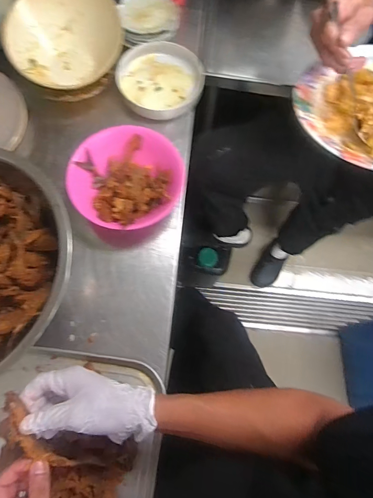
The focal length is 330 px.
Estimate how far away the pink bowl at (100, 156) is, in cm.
65.8
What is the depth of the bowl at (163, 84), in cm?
75.6
